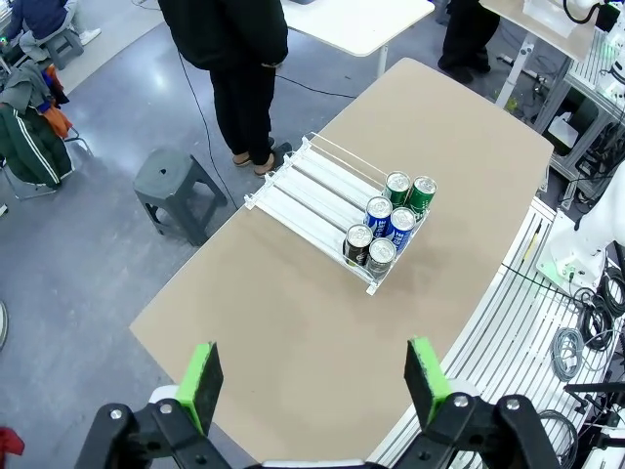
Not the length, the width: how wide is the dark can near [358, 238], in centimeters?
About 4.8 centimeters
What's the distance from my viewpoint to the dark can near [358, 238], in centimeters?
About 68.2 centimeters
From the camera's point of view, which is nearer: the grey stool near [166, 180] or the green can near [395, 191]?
The green can
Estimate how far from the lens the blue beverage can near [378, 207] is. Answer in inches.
About 27.1 inches
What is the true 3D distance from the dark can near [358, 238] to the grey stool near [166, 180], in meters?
About 1.118 meters
